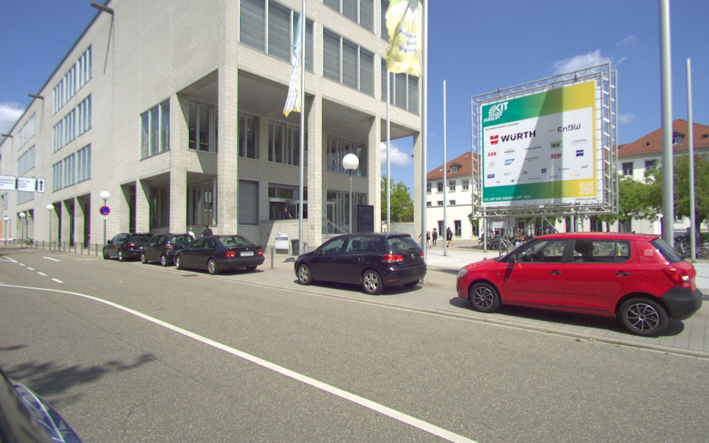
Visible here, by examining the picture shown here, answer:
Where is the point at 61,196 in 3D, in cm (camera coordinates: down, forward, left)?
(-258, 4043, 3055)

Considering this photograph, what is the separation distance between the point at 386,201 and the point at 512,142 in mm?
8204

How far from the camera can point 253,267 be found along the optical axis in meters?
14.3

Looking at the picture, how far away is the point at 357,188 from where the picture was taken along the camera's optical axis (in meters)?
32.6

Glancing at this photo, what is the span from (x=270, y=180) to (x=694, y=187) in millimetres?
25328

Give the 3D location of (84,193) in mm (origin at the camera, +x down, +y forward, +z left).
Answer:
(-2382, 34208, 23847)

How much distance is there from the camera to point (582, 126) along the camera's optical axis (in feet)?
32.0

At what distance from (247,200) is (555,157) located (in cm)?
1931

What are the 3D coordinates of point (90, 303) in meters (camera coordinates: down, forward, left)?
(1.66, 8.09, 5.50)

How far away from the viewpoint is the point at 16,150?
62.6 meters

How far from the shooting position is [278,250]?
24019mm

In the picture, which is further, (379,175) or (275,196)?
(275,196)

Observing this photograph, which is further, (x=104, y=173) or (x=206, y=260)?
(x=104, y=173)

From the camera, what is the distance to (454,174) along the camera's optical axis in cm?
6964

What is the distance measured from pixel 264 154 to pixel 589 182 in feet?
66.8

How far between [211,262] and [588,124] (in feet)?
40.7

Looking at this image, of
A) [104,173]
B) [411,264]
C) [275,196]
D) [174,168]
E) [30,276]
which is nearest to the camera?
[411,264]

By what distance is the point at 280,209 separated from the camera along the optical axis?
27.2 m

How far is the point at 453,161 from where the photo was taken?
74786 mm

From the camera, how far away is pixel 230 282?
12441mm

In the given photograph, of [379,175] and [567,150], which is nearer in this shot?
[567,150]

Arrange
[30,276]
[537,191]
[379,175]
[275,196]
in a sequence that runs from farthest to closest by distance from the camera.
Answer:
[275,196] > [379,175] > [30,276] > [537,191]

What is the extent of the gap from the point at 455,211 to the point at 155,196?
4071 centimetres
